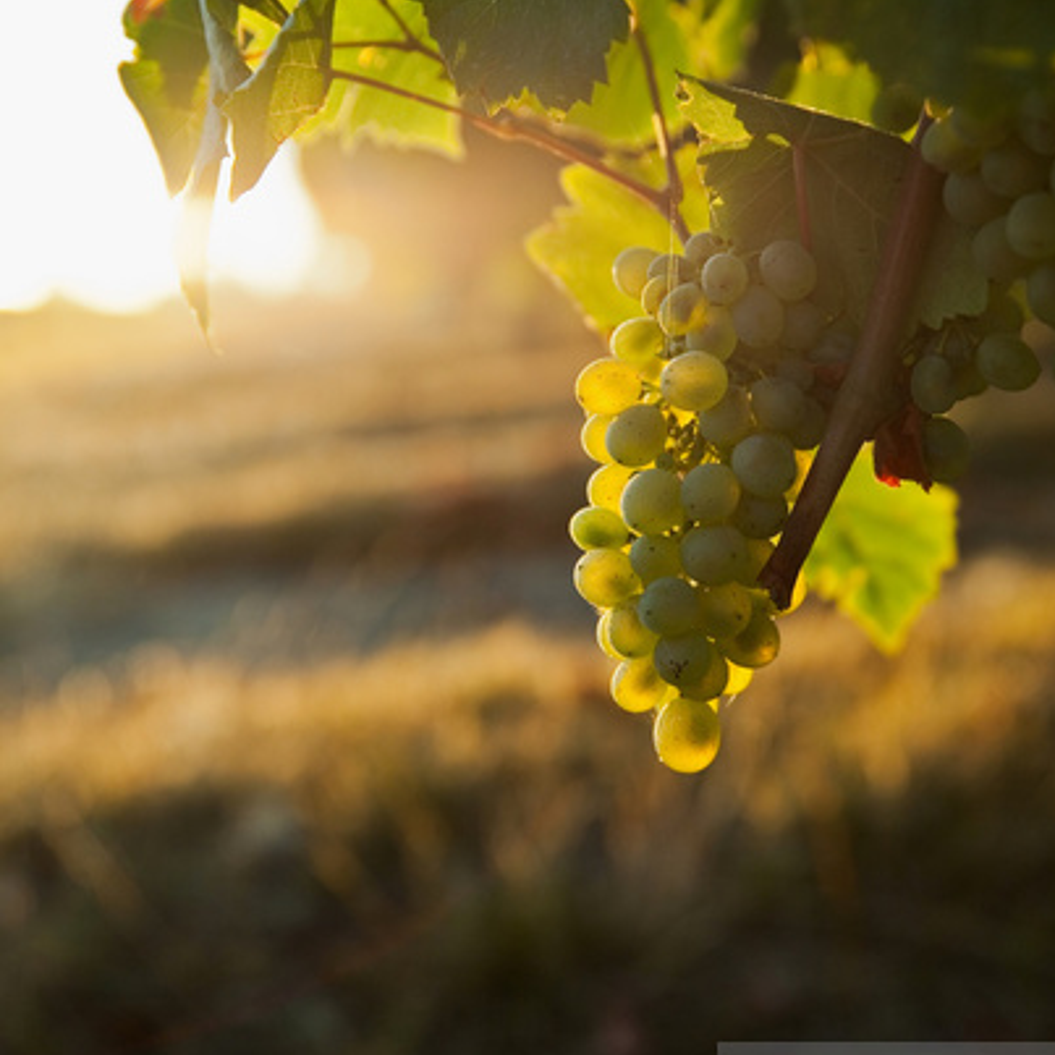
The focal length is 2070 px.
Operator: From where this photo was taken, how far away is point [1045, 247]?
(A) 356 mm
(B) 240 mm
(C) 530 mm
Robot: (C) 530 mm
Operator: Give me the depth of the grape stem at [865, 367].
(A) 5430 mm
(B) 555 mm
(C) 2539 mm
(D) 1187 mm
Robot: (B) 555 mm
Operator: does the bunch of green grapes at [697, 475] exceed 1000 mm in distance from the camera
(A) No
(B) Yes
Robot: (A) No
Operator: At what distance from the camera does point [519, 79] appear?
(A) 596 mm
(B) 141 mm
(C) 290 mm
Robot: (A) 596 mm
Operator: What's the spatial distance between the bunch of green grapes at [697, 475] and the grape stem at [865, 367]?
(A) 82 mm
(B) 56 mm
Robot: (B) 56 mm
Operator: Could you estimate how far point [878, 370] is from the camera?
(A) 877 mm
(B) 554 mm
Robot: (B) 554 mm
